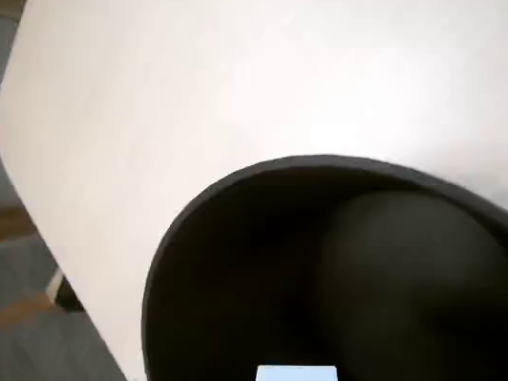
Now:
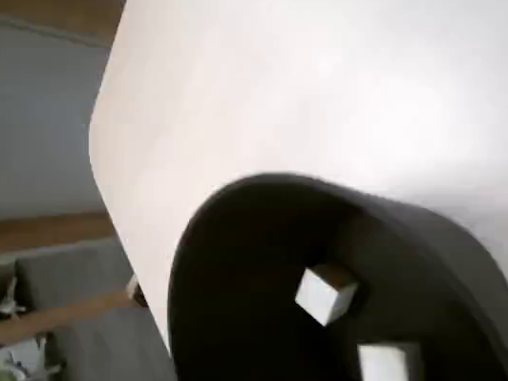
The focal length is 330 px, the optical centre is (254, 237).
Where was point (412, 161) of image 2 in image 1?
[420, 139]
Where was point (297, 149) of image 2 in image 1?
[286, 127]
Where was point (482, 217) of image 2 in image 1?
[493, 196]
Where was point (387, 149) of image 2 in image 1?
[392, 126]
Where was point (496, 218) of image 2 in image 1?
[507, 196]
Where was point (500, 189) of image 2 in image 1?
out of view
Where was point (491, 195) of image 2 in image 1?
[502, 173]
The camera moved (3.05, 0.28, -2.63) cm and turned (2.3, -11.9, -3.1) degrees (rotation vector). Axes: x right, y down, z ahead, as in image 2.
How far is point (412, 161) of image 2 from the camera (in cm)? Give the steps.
Same point in image 1: (420, 139)
Lens distortion: small
Corrected for the turn = (420, 139) rotated by (-2.3, 11.9, 3.1) degrees = (520, 153)
Parallax in x = 520 - 412 = 108 px
Pixels from centre = 520 - 254 = 266 px
Depth = (focal length · move right - pixels from centre · move ahead) / parallax = (330 · 3.05 - 266 · (-2.63)) / 108 = (1006.5 - (-699.58)) / 108 = 1706.08 / 108 = 15.8 cm
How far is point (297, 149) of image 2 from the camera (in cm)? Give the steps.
Same point in image 1: (286, 127)
Lens distortion: small
Corrected for the turn = (286, 127) rotated by (-2.3, 11.9, 3.1) degrees = (363, 141)
Parallax in x = 363 - 297 = 66 px
Pixels from centre = 363 - 254 = 109 px
Depth = (focal length · move right - pixels from centre · move ahead) / parallax = (330 · 3.05 - 109 · (-2.63)) / 66 = (1006.5 - (-286.67)) / 66 = 1293.17 / 66 = 19.6 cm
